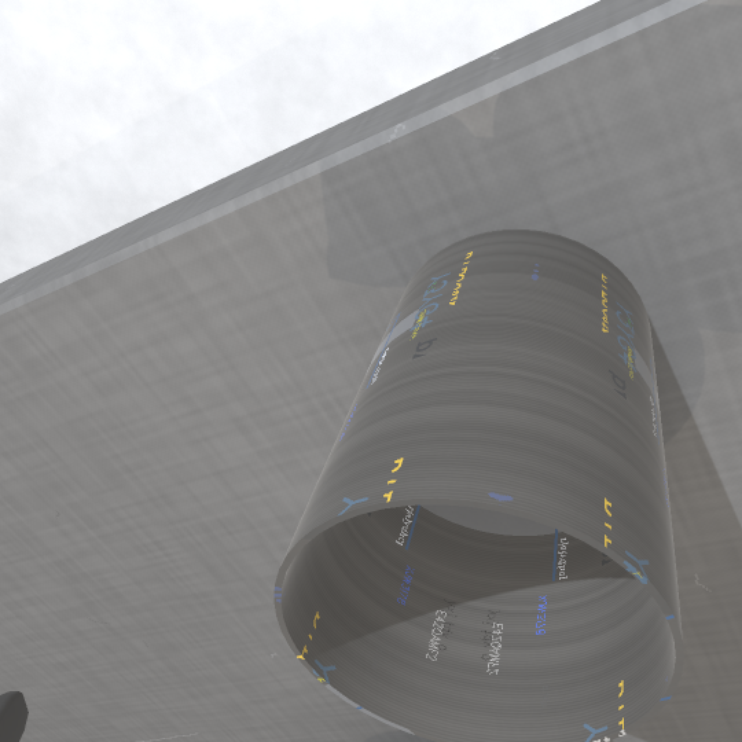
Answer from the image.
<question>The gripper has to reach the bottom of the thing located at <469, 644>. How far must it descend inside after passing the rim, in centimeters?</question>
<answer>7.2 centimetres</answer>
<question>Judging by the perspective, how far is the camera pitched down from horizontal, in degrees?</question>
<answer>50°</answer>
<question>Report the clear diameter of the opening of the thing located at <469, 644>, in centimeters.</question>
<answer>5.9 centimetres</answer>
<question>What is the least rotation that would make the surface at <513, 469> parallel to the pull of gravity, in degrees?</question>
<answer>1°</answer>
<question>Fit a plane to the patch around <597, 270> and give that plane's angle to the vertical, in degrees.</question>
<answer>2°</answer>
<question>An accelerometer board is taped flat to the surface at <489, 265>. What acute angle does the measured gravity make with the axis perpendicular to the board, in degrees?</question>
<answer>89°</answer>
